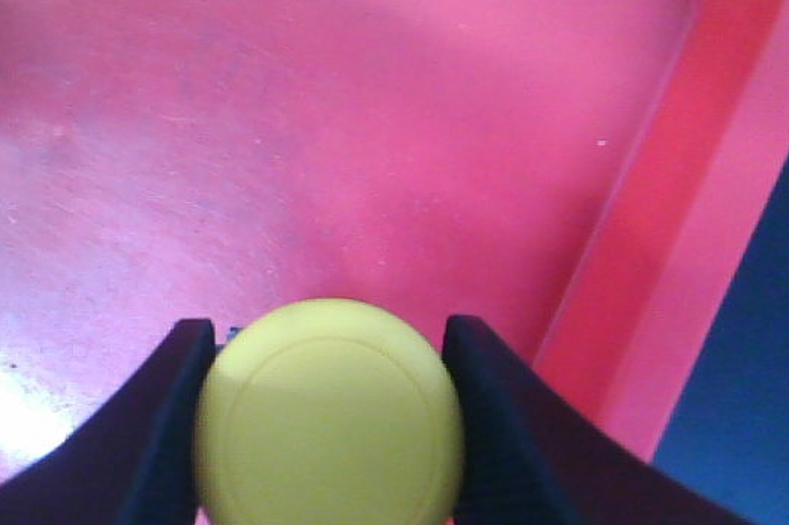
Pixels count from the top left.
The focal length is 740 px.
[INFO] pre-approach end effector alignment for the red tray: right by 5.0 centimeters, up by 2.2 centimeters
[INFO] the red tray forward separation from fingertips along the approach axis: 10.7 centimeters
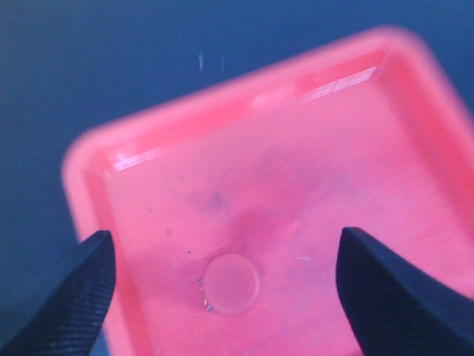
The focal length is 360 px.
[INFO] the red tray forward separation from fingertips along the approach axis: 19.4 centimeters
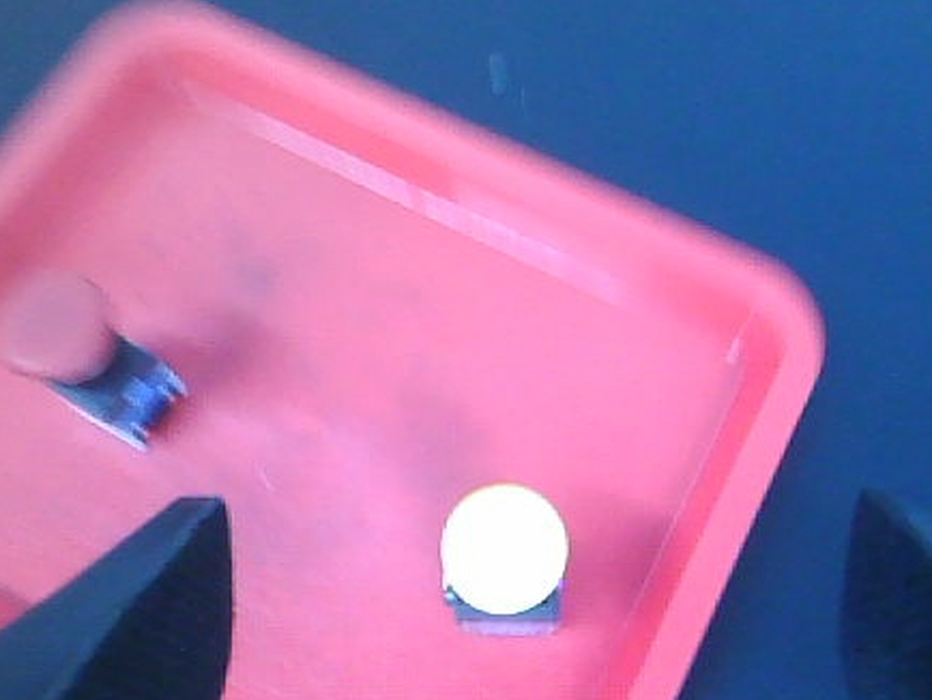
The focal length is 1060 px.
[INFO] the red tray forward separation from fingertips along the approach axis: 32.6 centimeters
